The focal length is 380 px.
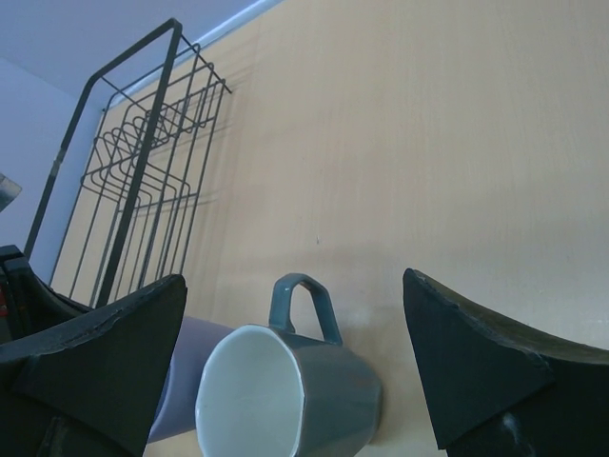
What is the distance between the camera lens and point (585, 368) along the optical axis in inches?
2.03

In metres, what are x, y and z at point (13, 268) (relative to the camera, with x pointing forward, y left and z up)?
(0.204, 0.160, -0.021)

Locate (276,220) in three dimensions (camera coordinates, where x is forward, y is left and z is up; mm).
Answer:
(392, 31, 11)

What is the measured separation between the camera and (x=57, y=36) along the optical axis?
693 millimetres

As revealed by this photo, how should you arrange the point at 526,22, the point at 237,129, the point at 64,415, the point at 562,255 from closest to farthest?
the point at 64,415
the point at 562,255
the point at 526,22
the point at 237,129

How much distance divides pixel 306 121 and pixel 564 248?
0.27 m

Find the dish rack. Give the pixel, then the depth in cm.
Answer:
(144, 162), 37.7 cm

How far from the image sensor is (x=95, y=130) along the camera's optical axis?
863 mm

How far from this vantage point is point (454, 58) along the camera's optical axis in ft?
1.05

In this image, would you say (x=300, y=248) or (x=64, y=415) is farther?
(x=300, y=248)

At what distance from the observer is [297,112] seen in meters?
0.43

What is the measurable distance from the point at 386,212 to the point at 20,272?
0.25 meters

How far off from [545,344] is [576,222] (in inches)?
7.81

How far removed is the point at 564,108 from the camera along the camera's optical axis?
0.26m

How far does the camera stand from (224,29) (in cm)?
62.0

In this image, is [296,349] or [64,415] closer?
[64,415]

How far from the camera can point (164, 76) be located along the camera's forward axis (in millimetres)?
405

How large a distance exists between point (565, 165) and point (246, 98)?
37.8 cm
